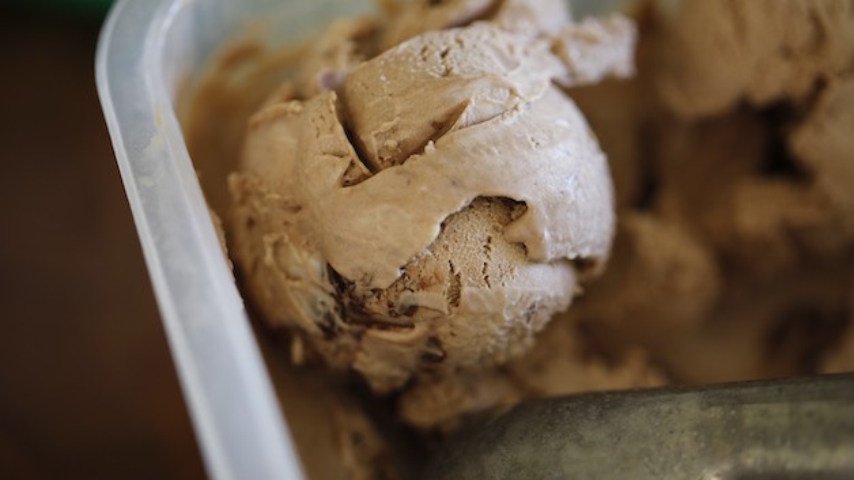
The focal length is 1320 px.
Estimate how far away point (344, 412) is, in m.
0.211
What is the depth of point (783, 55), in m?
0.222
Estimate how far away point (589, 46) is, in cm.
21.0
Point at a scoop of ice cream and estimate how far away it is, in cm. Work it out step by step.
Pixel: (426, 204)
Edges: (252, 297), (630, 68)
Size in the image = sqrt((630 - 252)^2 + (297 - 68)^2) = 442 px
Actual size ≈ 6.3 cm
Distance = focal length * actual size / size in the image = 1320 * 6.3 / 442 = 18.8 cm
